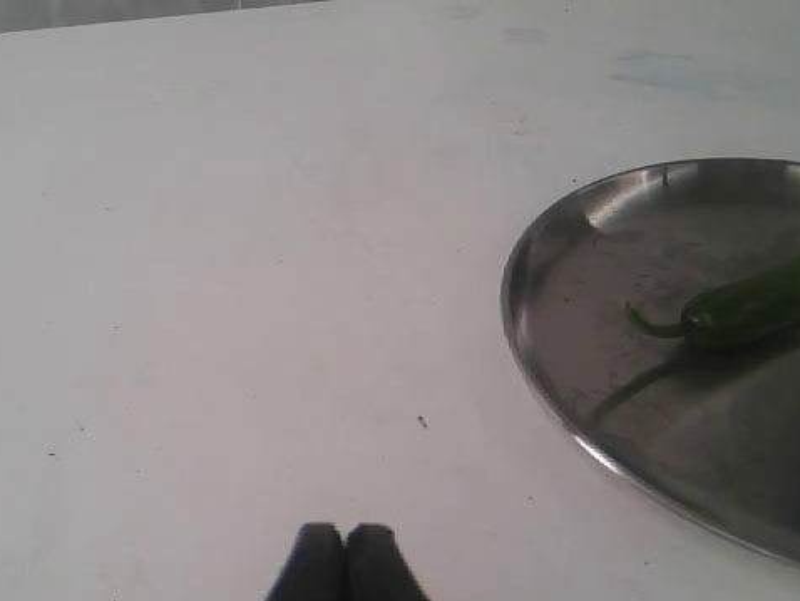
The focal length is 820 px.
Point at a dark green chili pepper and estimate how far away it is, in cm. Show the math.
Location: (758, 300)
Edges: (729, 283), (746, 343)
Apparent span = √((746 - 729)² + (343 - 283)²) = 62 px
Physical span ≈ 2.5 cm
Depth = focal length × physical span / apparent span = 820 × 2.5 / 62 = 33.1 cm
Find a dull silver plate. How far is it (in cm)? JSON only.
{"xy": [554, 345], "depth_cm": 34.0}
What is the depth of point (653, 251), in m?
0.390
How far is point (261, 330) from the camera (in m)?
0.358
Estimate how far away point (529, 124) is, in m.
0.508
